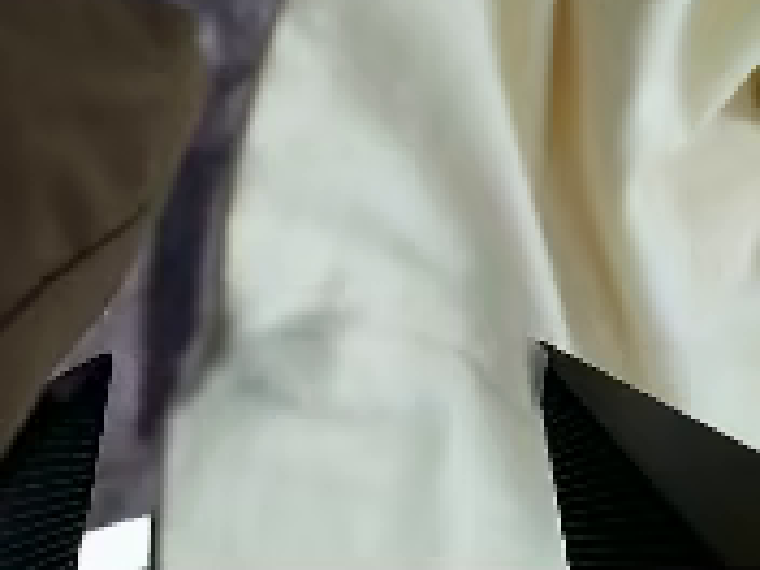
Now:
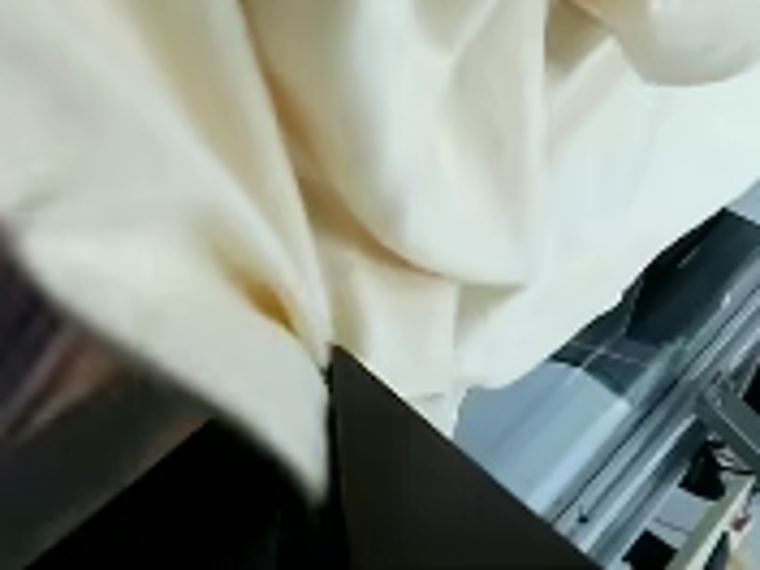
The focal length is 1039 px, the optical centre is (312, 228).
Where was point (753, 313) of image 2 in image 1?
out of view
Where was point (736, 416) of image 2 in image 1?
out of view
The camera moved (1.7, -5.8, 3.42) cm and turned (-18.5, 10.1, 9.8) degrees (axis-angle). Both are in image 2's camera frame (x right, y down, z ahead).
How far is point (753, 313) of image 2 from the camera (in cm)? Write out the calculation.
Same point in image 1: out of view, so can't triangulate
Depth by eye ≈ 74.2 cm
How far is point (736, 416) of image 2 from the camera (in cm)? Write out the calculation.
Same point in image 1: out of view, so can't triangulate
Depth by eye ≈ 67.1 cm
